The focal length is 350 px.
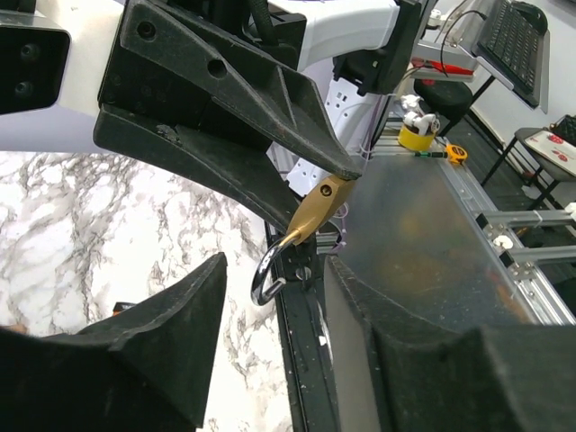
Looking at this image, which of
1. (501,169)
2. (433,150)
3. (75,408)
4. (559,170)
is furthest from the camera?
(501,169)

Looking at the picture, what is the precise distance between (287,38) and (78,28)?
179 millimetres

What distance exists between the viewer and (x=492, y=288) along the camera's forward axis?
0.728 meters

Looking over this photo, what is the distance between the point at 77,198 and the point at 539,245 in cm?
103.9

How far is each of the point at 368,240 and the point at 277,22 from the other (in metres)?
0.543

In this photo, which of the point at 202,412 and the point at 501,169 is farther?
the point at 501,169

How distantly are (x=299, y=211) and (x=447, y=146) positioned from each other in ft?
3.235

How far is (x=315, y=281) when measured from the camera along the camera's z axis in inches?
26.11

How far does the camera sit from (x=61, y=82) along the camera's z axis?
17.4cm

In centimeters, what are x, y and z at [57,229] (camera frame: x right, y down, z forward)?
(-43.4, 1.8, 64.9)

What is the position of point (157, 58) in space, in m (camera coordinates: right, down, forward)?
(-0.060, -0.074, 0.159)

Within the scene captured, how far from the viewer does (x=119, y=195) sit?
726mm

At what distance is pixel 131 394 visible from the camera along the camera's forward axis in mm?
64

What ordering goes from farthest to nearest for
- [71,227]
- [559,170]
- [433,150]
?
1. [559,170]
2. [433,150]
3. [71,227]

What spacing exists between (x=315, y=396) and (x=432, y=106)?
1.547m

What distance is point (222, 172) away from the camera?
0.181 metres

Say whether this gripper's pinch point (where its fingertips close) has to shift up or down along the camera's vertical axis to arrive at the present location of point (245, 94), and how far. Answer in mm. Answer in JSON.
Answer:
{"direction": "up", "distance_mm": 76}

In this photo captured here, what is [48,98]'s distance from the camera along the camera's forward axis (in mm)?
173

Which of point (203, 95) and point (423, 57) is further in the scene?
point (423, 57)

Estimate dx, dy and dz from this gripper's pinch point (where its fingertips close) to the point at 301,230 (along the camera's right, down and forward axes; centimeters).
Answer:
(1.2, -1.4, 1.4)

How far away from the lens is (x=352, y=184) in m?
0.163

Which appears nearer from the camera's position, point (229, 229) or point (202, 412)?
point (202, 412)

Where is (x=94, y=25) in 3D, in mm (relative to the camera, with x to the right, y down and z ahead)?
(-91, -90, 161)

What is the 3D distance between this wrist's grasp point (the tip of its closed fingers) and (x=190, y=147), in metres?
0.080

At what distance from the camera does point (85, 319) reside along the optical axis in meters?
0.554

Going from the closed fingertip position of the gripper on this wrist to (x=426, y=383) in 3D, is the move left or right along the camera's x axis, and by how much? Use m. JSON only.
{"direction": "right", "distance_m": 0.024}

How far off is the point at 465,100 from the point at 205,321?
6.154ft
